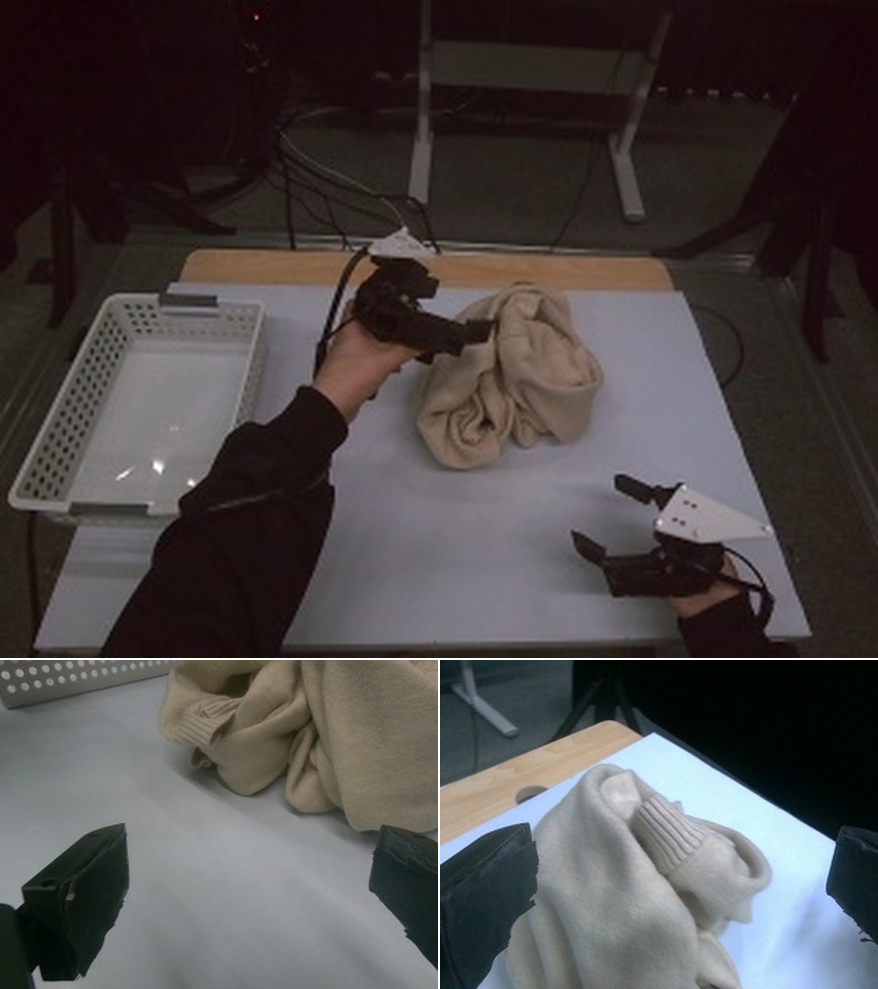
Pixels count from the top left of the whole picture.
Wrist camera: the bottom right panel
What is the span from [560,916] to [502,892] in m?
0.116

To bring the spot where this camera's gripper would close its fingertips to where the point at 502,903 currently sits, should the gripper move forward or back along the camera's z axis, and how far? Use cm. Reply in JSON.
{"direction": "back", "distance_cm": 4.4}

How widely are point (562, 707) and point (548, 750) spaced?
4.827 feet

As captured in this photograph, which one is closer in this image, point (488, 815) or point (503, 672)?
point (488, 815)

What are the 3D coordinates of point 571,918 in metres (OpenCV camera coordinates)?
(-0.050, 0.054, 0.170)

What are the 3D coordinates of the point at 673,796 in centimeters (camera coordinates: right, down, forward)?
(2.1, -4.1, 43.5)

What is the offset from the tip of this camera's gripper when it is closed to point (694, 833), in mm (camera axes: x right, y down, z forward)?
(13, -2, 66)

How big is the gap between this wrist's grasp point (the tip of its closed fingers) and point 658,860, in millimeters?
65

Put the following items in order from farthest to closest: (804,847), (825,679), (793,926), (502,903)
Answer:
(825,679)
(804,847)
(793,926)
(502,903)

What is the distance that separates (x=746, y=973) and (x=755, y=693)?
57.1 cm

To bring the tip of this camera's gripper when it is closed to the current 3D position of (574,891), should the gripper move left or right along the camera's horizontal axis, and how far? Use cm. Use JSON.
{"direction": "left", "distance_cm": 5.8}

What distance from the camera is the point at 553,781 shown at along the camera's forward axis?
41.4 centimetres

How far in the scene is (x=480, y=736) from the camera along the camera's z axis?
1.421 meters

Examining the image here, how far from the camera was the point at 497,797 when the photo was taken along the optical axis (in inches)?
14.80

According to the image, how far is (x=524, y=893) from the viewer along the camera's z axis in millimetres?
79

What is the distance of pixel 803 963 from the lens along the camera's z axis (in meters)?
0.309

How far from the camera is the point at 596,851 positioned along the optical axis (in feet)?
0.602

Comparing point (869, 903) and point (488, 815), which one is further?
point (488, 815)

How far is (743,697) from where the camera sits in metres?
0.670

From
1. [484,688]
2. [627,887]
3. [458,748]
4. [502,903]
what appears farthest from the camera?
[484,688]

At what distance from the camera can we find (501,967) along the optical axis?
0.239 m

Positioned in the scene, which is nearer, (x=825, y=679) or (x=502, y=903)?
(x=502, y=903)

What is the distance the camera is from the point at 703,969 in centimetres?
19.1

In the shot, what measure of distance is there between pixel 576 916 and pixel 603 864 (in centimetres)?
3.3

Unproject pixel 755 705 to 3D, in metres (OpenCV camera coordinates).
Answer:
(0.212, -0.261, 0.656)

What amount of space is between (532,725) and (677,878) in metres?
1.658

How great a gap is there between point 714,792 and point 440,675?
76.70 inches
